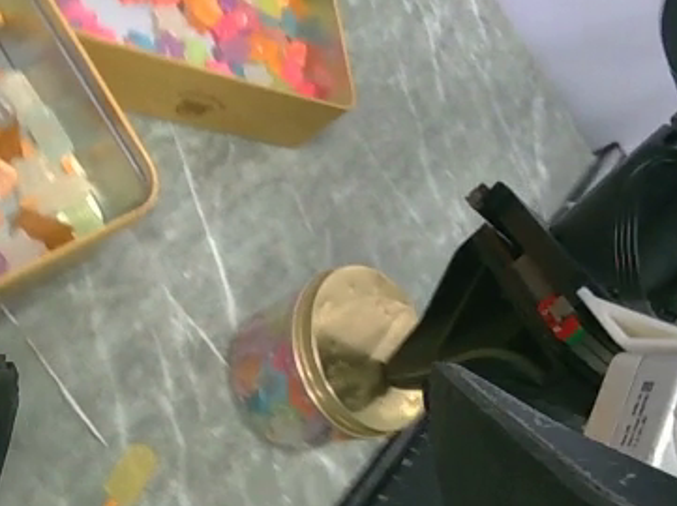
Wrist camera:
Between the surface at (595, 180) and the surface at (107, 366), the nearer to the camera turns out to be the surface at (107, 366).
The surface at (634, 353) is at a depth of 22.3 centimeters.
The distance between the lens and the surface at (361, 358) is 34.3 centimeters.
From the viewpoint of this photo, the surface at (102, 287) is 34.1 centimeters away.
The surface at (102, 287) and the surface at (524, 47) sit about 54.7 centimeters from each other.
